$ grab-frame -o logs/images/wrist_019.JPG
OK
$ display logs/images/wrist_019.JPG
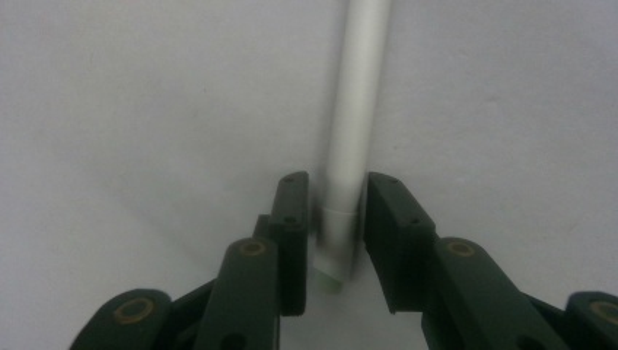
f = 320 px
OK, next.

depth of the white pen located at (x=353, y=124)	10.3 cm
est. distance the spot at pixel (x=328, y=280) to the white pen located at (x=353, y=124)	5.0 cm
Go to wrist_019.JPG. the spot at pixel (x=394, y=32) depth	10.4 cm
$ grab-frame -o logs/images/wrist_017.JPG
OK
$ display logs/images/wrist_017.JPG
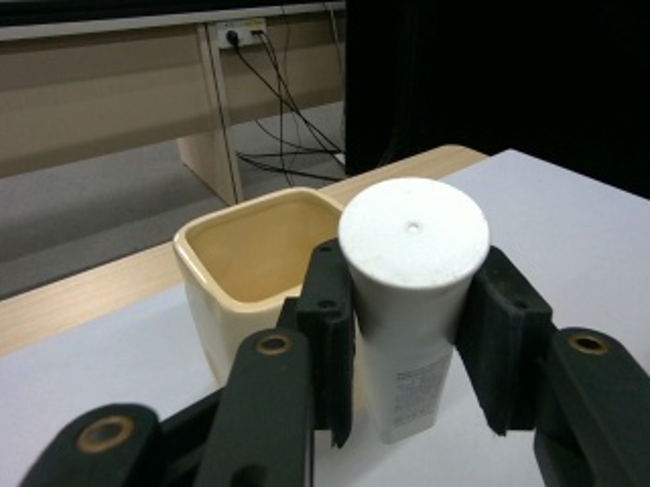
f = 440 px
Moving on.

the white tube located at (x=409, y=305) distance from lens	8.0 cm
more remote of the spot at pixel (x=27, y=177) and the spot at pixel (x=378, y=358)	the spot at pixel (x=27, y=177)
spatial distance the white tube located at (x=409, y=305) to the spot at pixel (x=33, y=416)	28.2 cm
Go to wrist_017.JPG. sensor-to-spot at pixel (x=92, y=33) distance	132.5 cm
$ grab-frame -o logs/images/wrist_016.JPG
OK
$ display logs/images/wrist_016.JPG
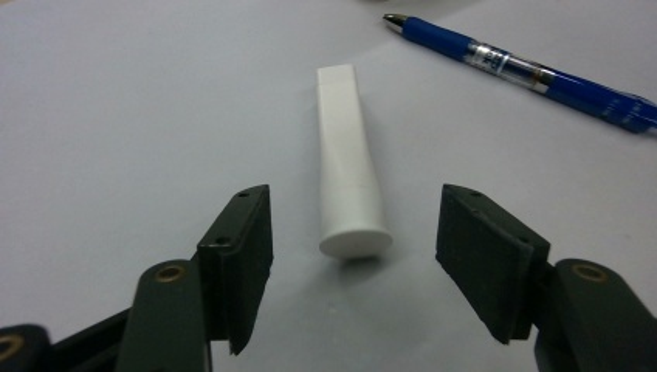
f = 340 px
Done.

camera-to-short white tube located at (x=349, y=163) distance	13.1 cm
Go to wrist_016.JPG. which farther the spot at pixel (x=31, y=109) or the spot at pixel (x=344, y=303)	the spot at pixel (x=31, y=109)
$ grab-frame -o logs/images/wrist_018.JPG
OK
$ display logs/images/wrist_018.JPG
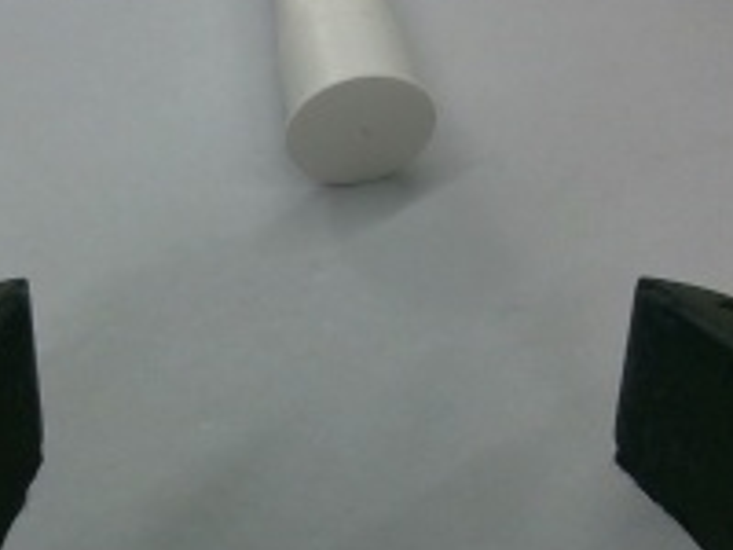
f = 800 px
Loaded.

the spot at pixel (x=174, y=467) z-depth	12.6 cm
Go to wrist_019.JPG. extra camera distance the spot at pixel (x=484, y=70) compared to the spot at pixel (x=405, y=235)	3.7 cm
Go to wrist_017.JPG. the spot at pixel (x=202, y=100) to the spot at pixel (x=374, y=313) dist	163.8 cm
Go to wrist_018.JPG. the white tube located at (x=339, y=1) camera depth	14.8 cm
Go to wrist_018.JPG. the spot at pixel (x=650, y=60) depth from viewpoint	17.0 cm
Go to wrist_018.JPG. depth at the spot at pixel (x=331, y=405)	13.2 cm
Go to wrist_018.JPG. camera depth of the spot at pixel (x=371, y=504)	12.3 cm
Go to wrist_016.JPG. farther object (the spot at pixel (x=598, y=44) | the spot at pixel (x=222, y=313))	the spot at pixel (x=598, y=44)
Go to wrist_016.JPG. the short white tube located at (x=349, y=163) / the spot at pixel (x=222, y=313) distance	7.7 cm
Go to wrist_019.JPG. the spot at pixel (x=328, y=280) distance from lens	9.6 cm
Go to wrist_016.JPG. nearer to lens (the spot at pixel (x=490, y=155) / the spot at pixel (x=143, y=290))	the spot at pixel (x=143, y=290)
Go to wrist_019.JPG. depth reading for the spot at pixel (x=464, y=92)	10.5 cm
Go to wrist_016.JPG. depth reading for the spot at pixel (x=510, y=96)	16.7 cm
